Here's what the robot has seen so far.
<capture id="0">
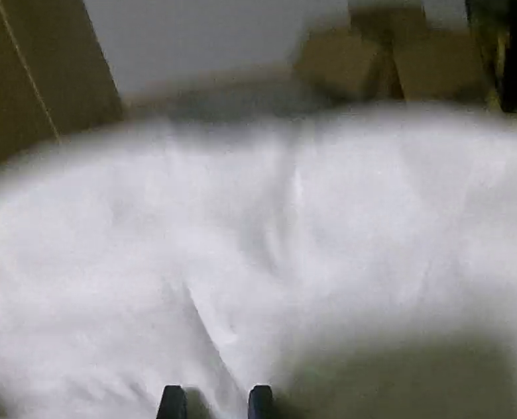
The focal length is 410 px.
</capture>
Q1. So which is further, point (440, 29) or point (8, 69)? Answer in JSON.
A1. {"estimate": "point (440, 29)"}

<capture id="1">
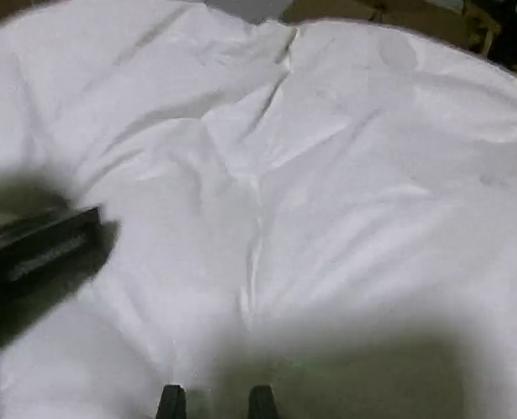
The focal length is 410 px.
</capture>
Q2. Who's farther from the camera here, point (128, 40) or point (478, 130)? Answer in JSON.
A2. {"estimate": "point (128, 40)"}

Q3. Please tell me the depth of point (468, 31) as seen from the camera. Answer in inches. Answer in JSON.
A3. {"estimate_in": 51.9}

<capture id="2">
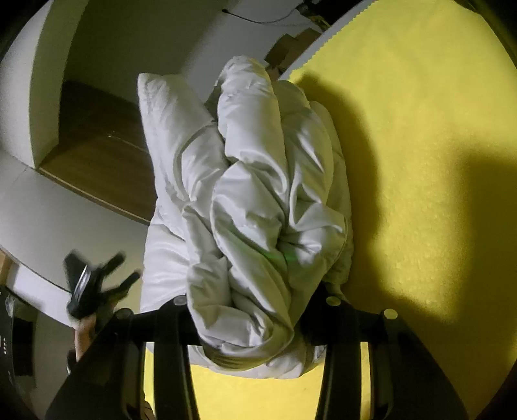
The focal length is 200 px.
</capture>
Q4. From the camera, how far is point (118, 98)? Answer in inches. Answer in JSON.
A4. {"estimate_in": 55.7}

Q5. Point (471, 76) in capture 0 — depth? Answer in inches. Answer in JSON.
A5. {"estimate_in": 47.2}

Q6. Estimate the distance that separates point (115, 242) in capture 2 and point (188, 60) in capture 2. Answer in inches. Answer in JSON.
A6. {"estimate_in": 63.3}

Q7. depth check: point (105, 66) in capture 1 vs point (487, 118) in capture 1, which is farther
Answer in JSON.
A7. {"estimate": "point (105, 66) in capture 1"}

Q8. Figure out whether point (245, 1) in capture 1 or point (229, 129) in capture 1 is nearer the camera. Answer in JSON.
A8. {"estimate": "point (229, 129) in capture 1"}

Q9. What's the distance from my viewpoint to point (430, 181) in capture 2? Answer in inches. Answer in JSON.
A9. {"estimate_in": 3.8}

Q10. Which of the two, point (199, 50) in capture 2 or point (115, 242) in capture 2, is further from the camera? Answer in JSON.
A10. {"estimate": "point (199, 50) in capture 2"}

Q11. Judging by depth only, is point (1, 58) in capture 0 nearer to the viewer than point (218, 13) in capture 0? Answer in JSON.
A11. {"estimate": true}

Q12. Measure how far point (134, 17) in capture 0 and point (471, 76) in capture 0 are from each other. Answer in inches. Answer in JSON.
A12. {"estimate_in": 52.9}

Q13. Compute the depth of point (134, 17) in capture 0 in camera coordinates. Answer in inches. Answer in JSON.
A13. {"estimate_in": 63.4}

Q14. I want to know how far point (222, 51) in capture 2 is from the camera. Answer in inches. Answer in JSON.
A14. {"estimate_in": 51.2}

